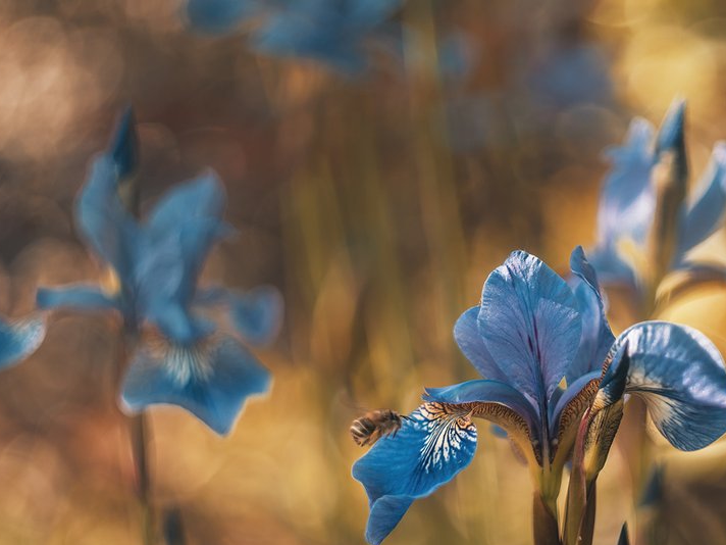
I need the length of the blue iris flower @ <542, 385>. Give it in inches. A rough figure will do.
about 3 in

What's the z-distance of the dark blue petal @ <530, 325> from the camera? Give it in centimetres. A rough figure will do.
about 32 cm

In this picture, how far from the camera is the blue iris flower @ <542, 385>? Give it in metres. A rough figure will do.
about 0.33 m

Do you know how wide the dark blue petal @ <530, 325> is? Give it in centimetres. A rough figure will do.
about 2 cm

